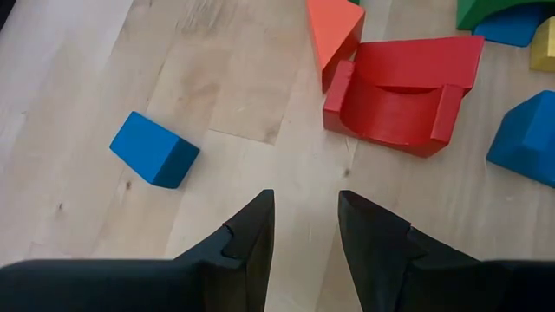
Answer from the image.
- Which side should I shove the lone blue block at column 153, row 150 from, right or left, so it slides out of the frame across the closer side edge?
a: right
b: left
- a
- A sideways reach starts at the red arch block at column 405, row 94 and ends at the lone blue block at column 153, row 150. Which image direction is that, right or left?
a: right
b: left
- b
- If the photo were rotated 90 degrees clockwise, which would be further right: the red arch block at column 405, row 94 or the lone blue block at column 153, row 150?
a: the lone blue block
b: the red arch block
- b
